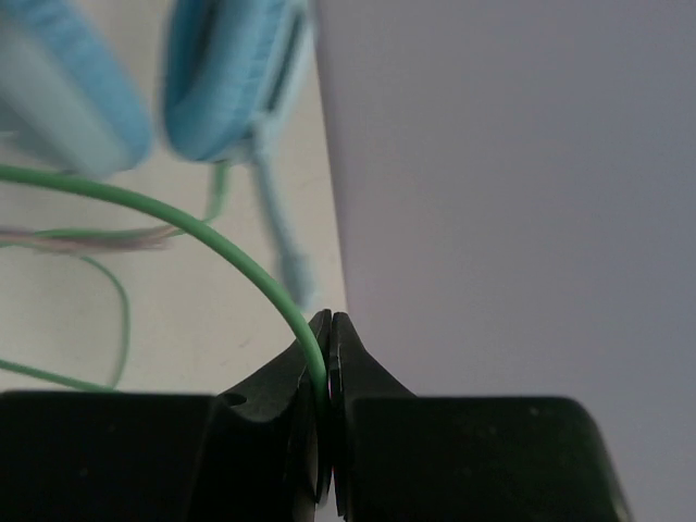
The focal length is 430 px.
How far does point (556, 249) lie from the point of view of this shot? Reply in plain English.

Along the camera's viewing axis, point (556, 249) is 53.8 cm out.

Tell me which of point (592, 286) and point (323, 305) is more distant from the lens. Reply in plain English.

For point (592, 286) versus point (323, 305), the deeper object is point (323, 305).

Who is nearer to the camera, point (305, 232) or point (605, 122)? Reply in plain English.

For point (305, 232) versus point (605, 122), closer to the camera is point (605, 122).

